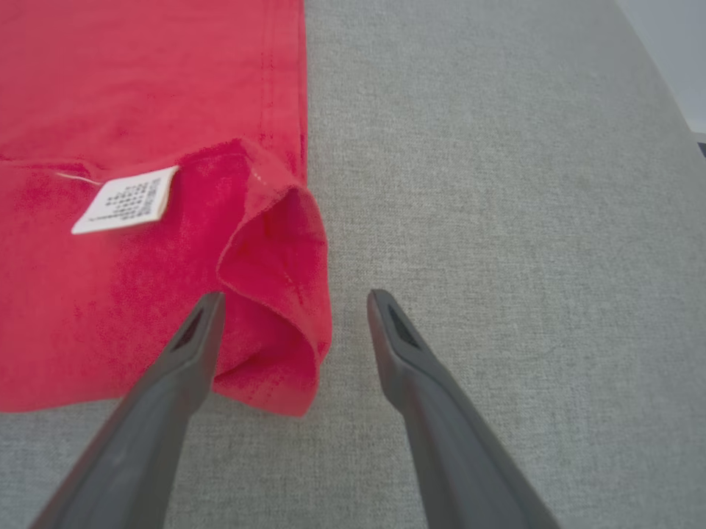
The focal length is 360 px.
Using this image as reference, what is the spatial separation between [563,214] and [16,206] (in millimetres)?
238

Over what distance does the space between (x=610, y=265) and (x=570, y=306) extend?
0.04 metres

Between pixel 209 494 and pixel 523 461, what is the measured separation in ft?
0.39

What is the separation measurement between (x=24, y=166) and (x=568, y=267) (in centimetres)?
23.6

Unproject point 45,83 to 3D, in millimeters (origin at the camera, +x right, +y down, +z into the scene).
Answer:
(-136, -82, 147)

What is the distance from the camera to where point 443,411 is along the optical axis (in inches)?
2.78

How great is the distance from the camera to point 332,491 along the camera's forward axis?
120mm

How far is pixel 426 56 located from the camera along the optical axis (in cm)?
21.1

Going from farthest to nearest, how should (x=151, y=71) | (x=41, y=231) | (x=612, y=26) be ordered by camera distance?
(x=612, y=26) > (x=151, y=71) > (x=41, y=231)

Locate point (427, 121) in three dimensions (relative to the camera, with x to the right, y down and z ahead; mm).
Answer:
(37, -71, 190)

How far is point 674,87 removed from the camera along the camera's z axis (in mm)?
624

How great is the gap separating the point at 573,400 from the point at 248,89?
0.20 m

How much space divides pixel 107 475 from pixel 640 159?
0.928ft

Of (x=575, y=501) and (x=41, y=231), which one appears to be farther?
(x=575, y=501)

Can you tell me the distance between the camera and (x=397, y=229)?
161mm

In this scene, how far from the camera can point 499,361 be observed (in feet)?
0.49

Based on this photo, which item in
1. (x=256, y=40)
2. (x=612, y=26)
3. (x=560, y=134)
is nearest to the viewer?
(x=256, y=40)

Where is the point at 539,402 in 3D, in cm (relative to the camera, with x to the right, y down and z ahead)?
(7.5, 5.6, 14.9)

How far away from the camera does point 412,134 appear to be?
0.18 metres

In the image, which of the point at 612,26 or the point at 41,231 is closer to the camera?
the point at 41,231

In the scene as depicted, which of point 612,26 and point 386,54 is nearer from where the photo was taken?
point 386,54

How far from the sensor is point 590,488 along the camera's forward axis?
0.14 meters

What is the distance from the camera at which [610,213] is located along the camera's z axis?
7.77 inches
